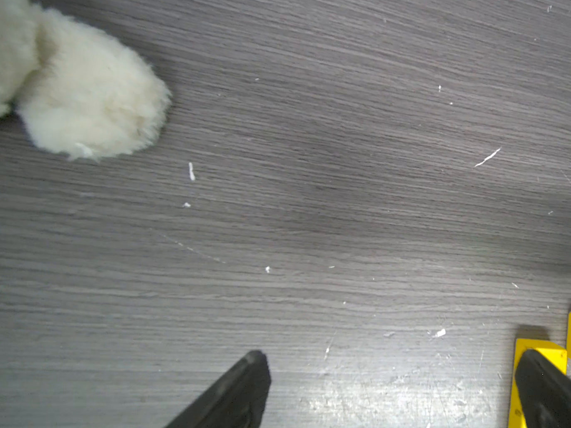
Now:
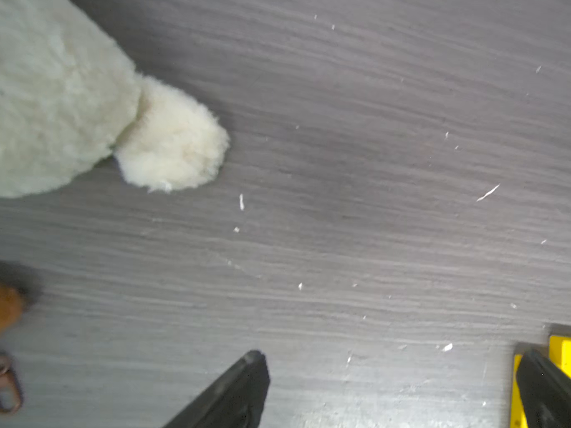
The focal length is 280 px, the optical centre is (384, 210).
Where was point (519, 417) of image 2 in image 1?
[519, 408]
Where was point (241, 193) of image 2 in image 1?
[190, 161]
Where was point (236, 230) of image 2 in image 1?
[187, 205]
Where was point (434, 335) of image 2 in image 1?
[425, 320]
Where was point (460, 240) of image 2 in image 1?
[455, 212]
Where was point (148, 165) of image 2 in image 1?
[57, 124]
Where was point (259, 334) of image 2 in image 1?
[221, 325]
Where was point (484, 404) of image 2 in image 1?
[481, 392]
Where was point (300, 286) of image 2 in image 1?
[268, 269]
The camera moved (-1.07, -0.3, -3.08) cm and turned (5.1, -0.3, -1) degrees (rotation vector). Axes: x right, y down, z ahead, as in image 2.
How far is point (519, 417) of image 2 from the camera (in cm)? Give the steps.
In image 1: (519, 408)
Lens distortion: small, but non-square pixels can throw off triangulation
Depth by eye: about 20.1 cm
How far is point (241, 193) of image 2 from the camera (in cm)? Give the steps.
In image 1: (190, 161)
Lens distortion: small
With the camera's turn undone = (190, 161) rotated by (-5.1, 0.3, 1) degrees = (195, 183)
Parallax in x = 195 - 241 = -46 px
Pixels from centre = 195 - 384 = -189 px
Depth = (focal length * move right - pixels from centre * move ahead) / parallax = (280 * (-1.07) - (-189) * (-3.08)) / (-46) = (-299.6 - 582.12) / (-46) = -881.72 / (-46) = 19.2 cm
